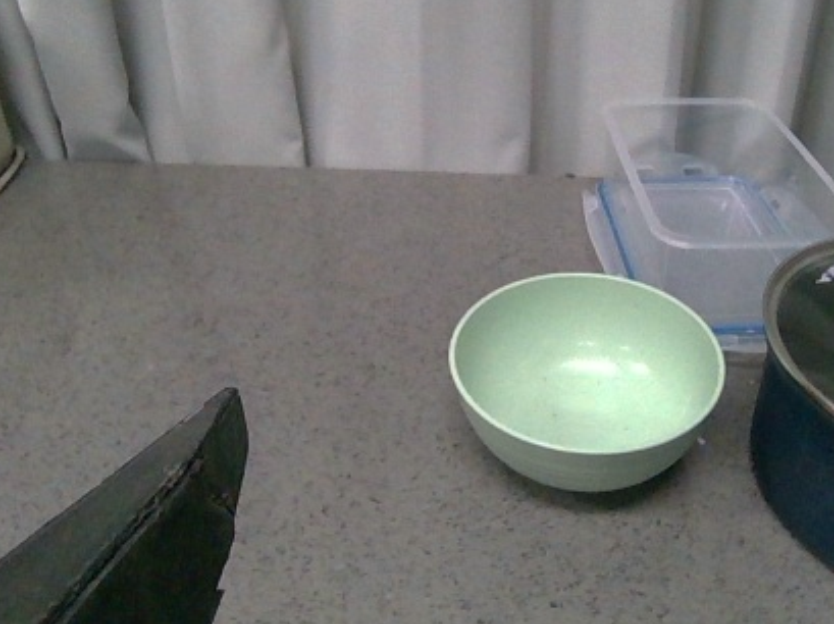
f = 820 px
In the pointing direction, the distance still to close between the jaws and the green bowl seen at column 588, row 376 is 0.275 m.
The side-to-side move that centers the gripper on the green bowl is 0.041 m to the right.
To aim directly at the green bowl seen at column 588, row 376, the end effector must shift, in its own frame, down.
